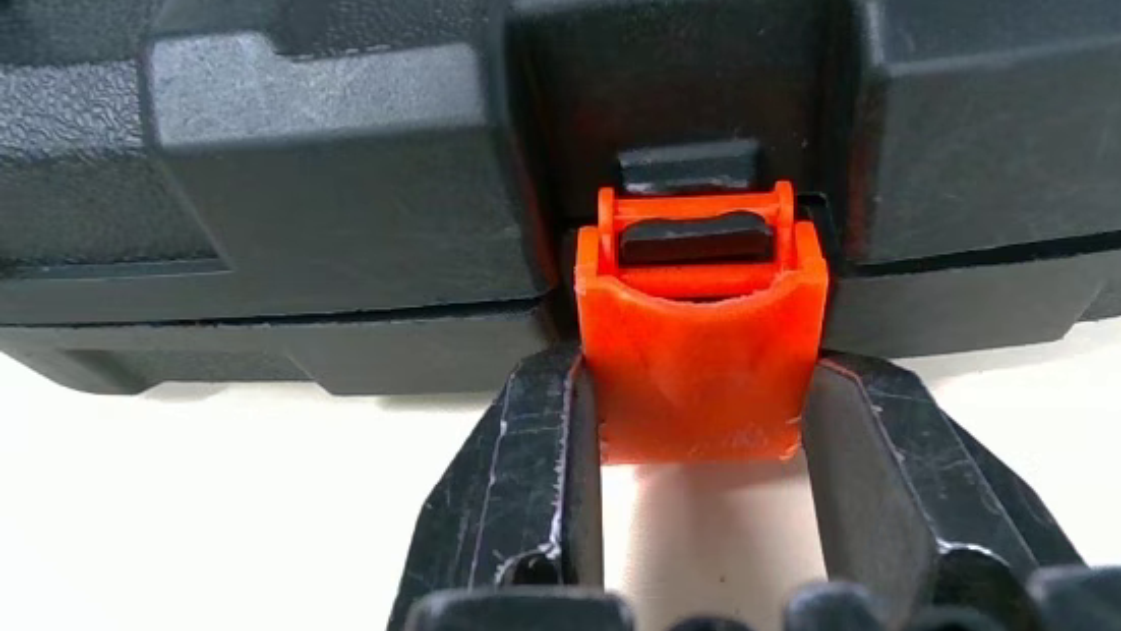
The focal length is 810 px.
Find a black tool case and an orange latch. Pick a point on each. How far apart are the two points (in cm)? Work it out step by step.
Black tool case: pixel (409, 47), depth ≈ 8.3 cm
Orange latch: pixel (700, 342), depth ≈ 9.6 cm
Offset across the image ≈ 4.3 cm
Depth offset = 9.6 - 8.3 = 1.3 cm
Straight-line distance = sqrt(offset across the image^2 + depth offset^2) = sqrt(4.3^2 + 1.3^2) = 4.5 cm
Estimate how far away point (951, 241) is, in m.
0.095
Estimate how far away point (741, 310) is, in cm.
9.2
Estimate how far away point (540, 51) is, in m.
0.086
